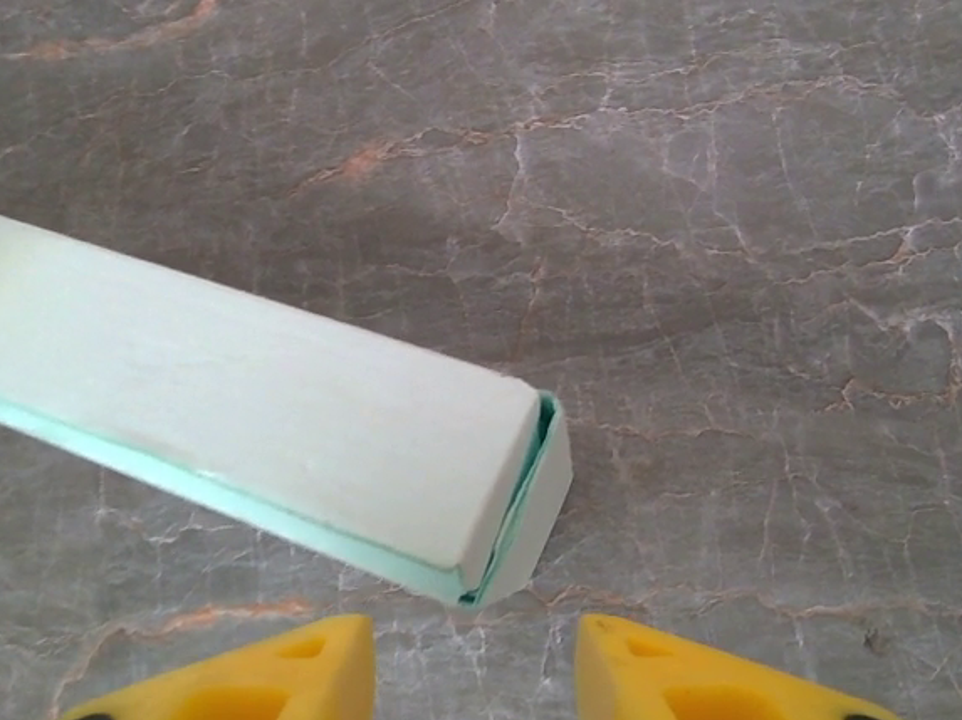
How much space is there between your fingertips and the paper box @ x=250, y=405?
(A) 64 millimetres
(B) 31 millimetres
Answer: A
